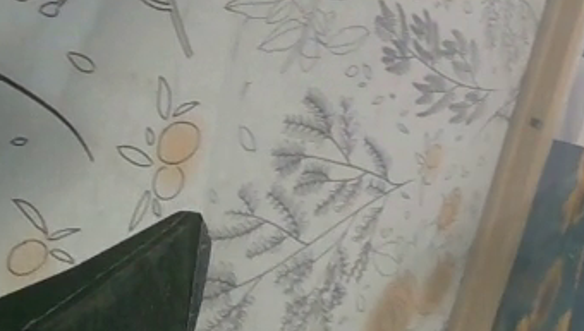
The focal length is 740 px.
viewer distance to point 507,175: 36 centimeters
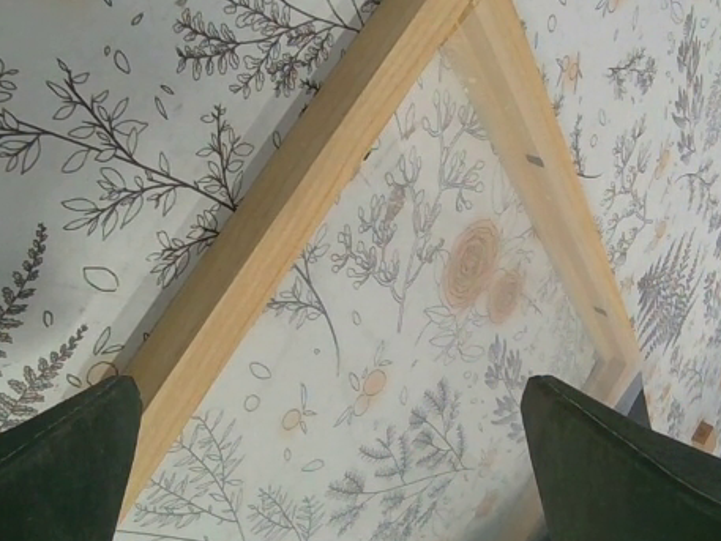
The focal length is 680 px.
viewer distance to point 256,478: 23 centimeters
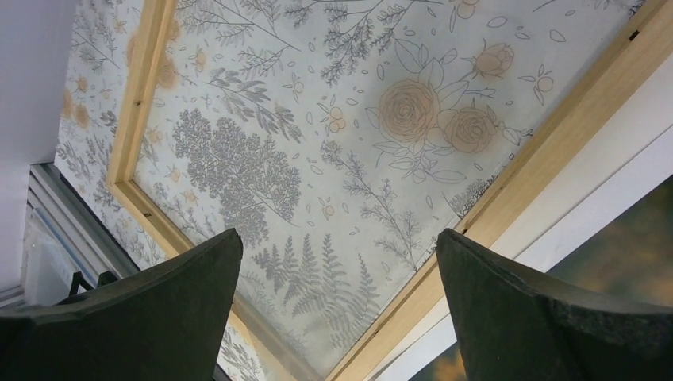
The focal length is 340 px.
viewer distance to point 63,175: 46 centimeters
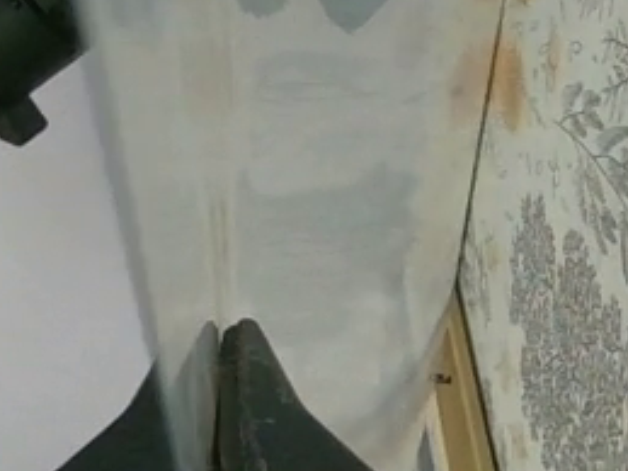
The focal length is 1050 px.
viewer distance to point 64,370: 76 centimeters
